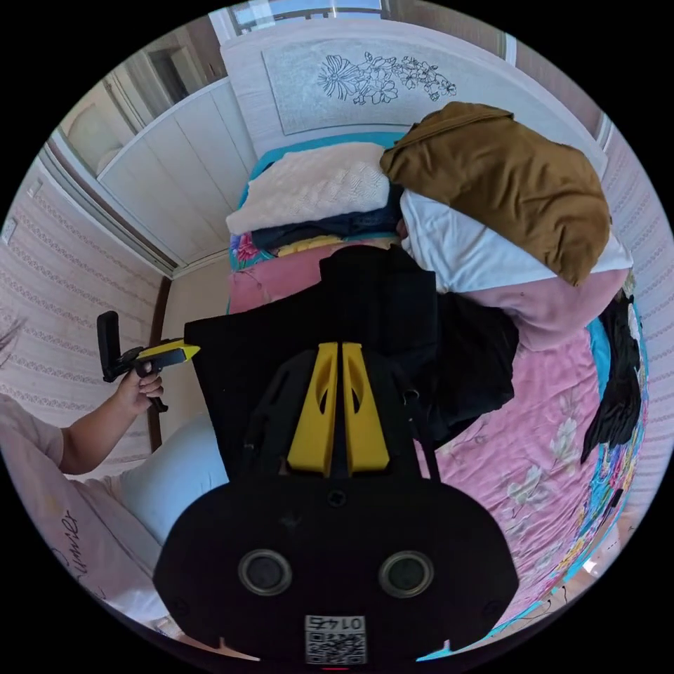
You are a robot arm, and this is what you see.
What's the camera depth reading for the spot at pixel (380, 309)?
Around 23.3 centimeters.
Please determine how far apart the spot at pixel (380, 309) and the spot at pixel (174, 399) are.
Around 121.5 centimeters.
Which sits closer to the camera, the spot at pixel (174, 399) or the spot at pixel (265, 213), in this frame?
The spot at pixel (265, 213).
